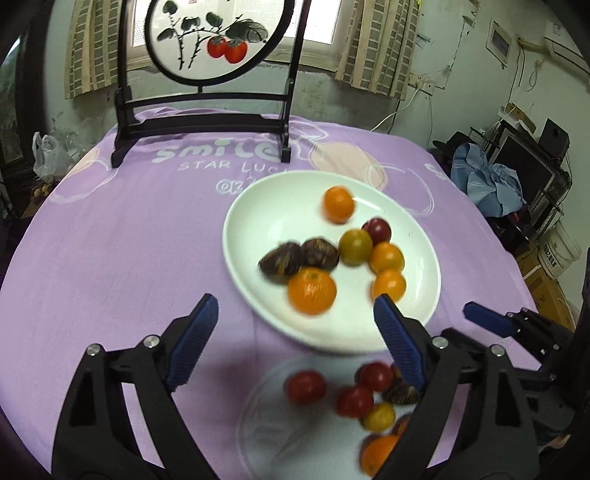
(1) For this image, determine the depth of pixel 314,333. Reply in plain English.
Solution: The estimated depth of pixel 314,333 from the camera is 18.0 centimeters.
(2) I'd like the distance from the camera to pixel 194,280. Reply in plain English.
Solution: From the viewpoint of this photo, pixel 194,280 is 20.6 centimeters away.
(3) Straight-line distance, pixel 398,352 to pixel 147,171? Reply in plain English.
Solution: From pixel 398,352 to pixel 147,171 it is 40.1 centimeters.
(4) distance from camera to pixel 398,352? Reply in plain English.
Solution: The distance between the camera and pixel 398,352 comes out to 8.1 centimeters.
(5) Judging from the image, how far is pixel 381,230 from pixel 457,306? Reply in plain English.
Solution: A string stretched from pixel 381,230 to pixel 457,306 would measure 15.1 centimeters.
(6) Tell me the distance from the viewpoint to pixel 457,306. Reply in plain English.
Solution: Relative to the camera, pixel 457,306 sits at a depth of 23.0 centimeters.
